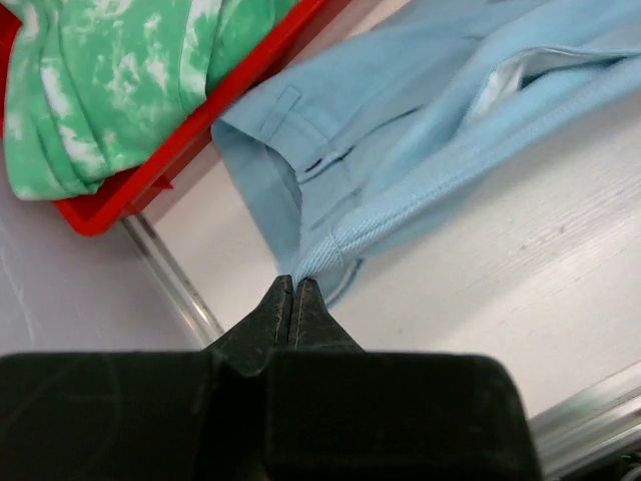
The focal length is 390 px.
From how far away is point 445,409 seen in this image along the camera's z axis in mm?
31

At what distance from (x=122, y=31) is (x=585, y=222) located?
41.5 centimetres

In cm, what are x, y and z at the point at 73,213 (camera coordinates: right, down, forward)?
(-21.9, -2.8, 35.7)

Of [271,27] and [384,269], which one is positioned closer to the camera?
[271,27]

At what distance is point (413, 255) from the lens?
37.0 cm

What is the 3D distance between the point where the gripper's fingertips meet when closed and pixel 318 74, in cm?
23.2

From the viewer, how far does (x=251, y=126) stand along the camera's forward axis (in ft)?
1.106

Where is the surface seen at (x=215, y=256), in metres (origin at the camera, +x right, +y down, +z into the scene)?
(-0.102, 0.012, 0.414)

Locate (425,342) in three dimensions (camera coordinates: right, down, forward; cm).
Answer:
(10.7, 9.3, 37.4)

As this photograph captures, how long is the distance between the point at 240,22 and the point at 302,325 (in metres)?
0.282

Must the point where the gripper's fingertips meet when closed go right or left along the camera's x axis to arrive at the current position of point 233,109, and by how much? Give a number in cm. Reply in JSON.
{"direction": "left", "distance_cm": 6.2}

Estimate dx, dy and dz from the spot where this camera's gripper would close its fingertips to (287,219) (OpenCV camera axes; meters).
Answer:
(-0.019, -0.040, 0.233)

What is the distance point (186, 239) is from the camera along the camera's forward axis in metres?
0.420

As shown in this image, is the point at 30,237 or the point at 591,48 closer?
the point at 591,48

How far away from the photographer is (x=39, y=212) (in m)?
0.377

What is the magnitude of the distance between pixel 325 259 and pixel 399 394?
0.361ft

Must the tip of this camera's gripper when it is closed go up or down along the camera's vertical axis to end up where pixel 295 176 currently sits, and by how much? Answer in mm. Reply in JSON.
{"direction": "up", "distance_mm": 79}

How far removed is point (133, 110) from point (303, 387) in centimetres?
34.5

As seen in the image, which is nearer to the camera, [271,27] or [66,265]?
[271,27]

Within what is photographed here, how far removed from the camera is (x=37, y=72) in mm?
329

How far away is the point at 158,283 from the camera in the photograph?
439 millimetres

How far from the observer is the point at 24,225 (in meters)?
0.354

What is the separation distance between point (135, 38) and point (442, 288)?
0.335 meters

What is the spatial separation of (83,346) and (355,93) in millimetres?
311

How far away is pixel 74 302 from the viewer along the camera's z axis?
1.142ft
